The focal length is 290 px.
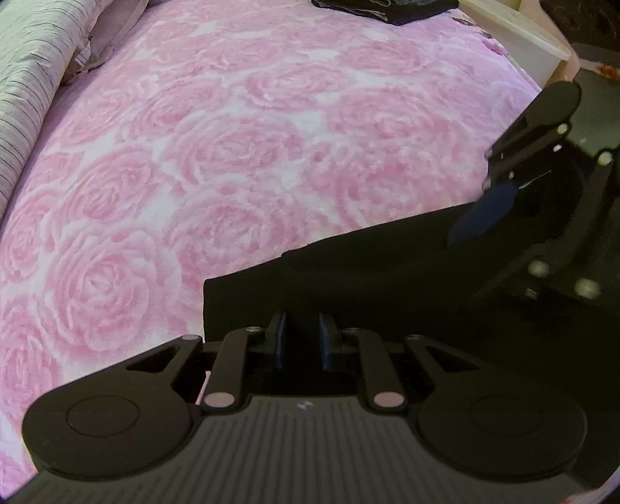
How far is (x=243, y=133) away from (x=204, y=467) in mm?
270

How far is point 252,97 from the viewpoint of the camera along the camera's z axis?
27.8cm

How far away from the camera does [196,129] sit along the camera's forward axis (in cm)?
26.1

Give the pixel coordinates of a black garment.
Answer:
(387, 279)

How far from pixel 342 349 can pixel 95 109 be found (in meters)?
0.443

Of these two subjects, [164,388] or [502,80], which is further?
[502,80]

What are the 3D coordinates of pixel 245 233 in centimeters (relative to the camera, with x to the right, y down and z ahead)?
(-4.9, -1.8, 21.5)

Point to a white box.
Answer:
(515, 42)

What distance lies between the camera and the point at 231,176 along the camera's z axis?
9.27 inches

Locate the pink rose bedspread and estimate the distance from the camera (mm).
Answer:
(232, 154), 245 mm

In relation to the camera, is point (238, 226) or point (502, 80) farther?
point (502, 80)

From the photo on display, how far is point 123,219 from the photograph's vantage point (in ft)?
0.726

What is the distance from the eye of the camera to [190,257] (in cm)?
20.8

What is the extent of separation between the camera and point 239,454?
0.150ft

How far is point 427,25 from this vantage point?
38.1 centimetres

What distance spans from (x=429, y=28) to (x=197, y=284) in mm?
561

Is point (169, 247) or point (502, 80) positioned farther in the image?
point (502, 80)

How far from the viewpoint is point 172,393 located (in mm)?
61

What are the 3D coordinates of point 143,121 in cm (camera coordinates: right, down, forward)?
(-19.4, -16.0, 27.1)

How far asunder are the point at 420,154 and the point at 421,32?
1.086 ft
